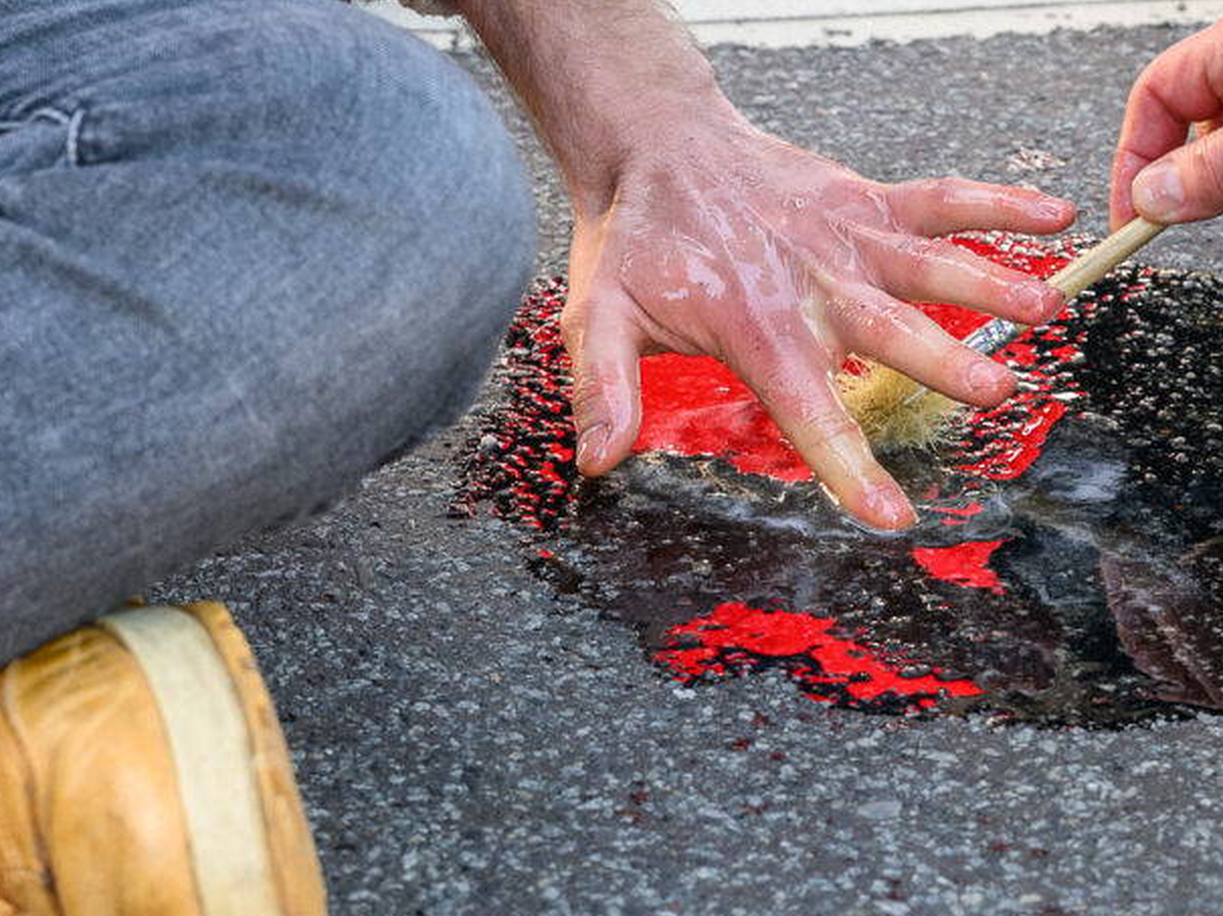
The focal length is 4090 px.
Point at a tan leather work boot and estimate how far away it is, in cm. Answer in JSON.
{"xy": [37, 828], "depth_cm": 100.6}
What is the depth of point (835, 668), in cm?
117.3
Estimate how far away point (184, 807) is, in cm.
99.0
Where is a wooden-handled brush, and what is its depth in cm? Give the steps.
Pixel: (924, 405)
Edge pixels: (864, 431), (1155, 223)
Span in pixels = √((1155 - 864)² + (431 - 223)²) = 358 px
True span ≈ 11.1 cm
Depth = focal length × true span / span in pixels = 4090 × 11.1 / 358 = 126.8 cm
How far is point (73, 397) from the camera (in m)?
1.006
